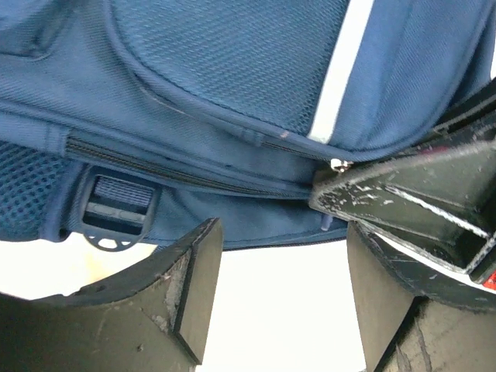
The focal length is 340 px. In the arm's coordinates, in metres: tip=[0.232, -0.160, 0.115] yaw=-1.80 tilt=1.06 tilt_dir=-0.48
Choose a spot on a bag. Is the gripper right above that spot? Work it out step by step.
Bag: at (154, 115)
Where the gripper would land: (252, 230)
Offset right in the picture ≈ -0.055 m
Offset up in the picture ≈ 0.048 m
Picture right, in the arm's axes = (cos(yaw), sin(yaw)) = (cos(-1.80), sin(-1.80)) = (-0.227, -0.974)
Picture up, in the arm's axes = (-sin(yaw), cos(yaw)) = (0.974, -0.227)
Move = offset right × picture right + offset up × picture up = -0.055 × (-0.227, -0.974) + 0.048 × (0.974, -0.227) = (0.059, 0.043) m
New position = tip + move = (0.232, -0.160) + (0.059, 0.043) = (0.291, -0.117) m
Distance to move = √(0.059² + 0.043²) = 0.073 m
Lined up (within 0.02 m)? 0.073 ≥ 0.02, so no
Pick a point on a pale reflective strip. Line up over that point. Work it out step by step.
Pale reflective strip: at (332, 102)
Where the gripper would land: (252, 230)
Offset right in the picture ≈ 0.016 m
Offset up in the picture ≈ 0.055 m
Picture right, in the arm's axes = (cos(yaw), sin(yaw)) = (cos(-1.80), sin(-1.80)) = (-0.227, -0.974)
Picture up, in the arm's axes = (-sin(yaw), cos(yaw)) = (0.974, -0.227)
Move = offset right × picture right + offset up × picture up = 0.016 × (-0.227, -0.974) + 0.055 × (0.974, -0.227) = (0.050, -0.028) m
New position = tip + move = (0.232, -0.160) + (0.050, -0.028) = (0.282, -0.188) m
Distance to move = √(0.050² + (-0.028)²) = 0.057 m
Lined up to begin with (within 0.02 m)? 0.057 ≥ 0.02, so no
